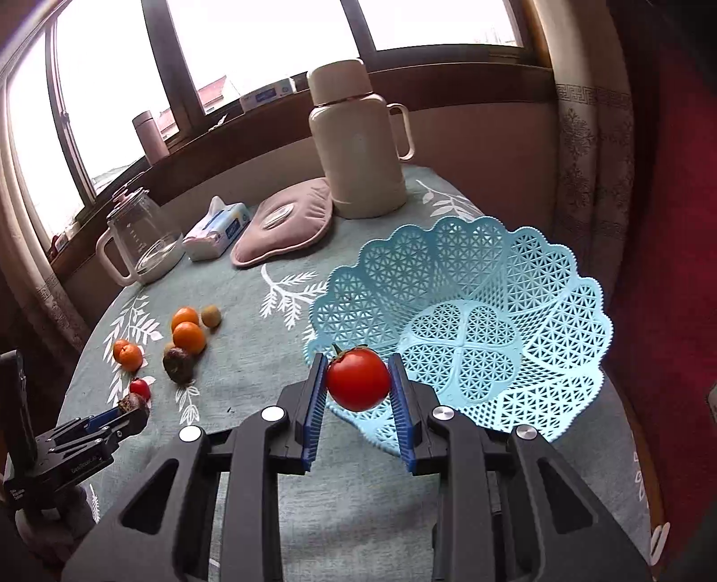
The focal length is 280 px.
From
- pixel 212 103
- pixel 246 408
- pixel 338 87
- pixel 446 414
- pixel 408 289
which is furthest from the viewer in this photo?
pixel 212 103

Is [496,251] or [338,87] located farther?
[338,87]

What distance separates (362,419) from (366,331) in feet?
0.305

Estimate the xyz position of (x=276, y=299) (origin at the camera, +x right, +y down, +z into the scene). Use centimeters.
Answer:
(-9.3, 0.7, 31.4)

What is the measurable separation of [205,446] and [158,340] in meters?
0.364

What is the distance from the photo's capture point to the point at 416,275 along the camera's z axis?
10.13 inches

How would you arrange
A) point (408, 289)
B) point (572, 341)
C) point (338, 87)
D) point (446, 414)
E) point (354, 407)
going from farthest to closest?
point (338, 87) > point (408, 289) > point (572, 341) > point (354, 407) > point (446, 414)

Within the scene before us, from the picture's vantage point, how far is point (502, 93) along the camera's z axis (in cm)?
49.7

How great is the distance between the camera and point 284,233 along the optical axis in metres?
0.374

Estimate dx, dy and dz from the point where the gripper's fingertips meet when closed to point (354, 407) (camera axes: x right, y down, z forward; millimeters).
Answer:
(-2, 11, -21)

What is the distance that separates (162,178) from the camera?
55.7 centimetres

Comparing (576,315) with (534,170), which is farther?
(534,170)

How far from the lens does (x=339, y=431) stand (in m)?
0.183

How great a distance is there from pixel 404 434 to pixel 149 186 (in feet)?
2.724

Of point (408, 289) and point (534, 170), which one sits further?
point (534, 170)

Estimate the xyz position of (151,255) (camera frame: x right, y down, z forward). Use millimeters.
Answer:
(-447, -83, 479)

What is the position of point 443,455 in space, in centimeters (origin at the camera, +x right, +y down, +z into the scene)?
(2.5, 4.5, 6.4)

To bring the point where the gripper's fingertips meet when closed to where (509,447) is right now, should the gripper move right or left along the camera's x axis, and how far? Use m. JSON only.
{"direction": "right", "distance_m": 0.044}

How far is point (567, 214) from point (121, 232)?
1175 millimetres

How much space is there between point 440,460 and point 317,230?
34.1 cm

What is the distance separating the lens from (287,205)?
413mm

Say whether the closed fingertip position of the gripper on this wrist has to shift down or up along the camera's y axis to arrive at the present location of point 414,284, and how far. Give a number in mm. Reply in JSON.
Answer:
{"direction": "up", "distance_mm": 46}

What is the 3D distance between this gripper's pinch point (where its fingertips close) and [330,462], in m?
0.092

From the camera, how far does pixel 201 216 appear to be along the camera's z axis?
643mm

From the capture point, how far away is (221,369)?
0.257 metres

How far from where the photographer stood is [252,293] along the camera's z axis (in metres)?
0.339

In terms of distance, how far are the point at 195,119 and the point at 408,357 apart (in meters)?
0.850
